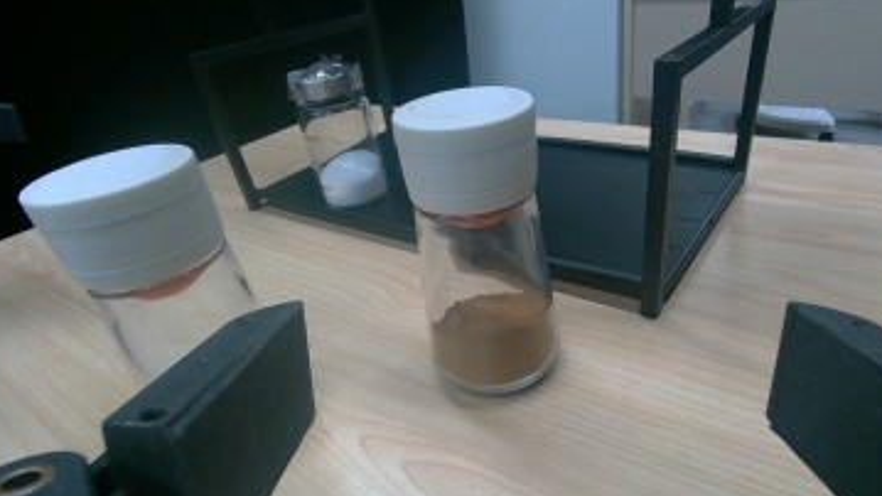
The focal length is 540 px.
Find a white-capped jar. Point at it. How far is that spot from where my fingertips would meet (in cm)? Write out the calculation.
Where the fingertips would meet: at (535, 321), depth ≈ 11.2 cm
White-capped jar: at (124, 212), depth ≈ 18.4 cm
Ahead = object depth - fingertip depth = 18.4 - 11.2 = 7.2 cm
Right of the fingertips ≈ -13.7 cm
Down from the fingertips ≈ -3.4 cm
Total distance = sqrt(ahead^2 + right^2 + down^2) = sqrt(7.2^2 + (-13.7)^2 + (-3.4)^2) = 15.8 cm
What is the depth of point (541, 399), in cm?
27.7
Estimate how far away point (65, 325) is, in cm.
39.1
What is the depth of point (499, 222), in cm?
23.2
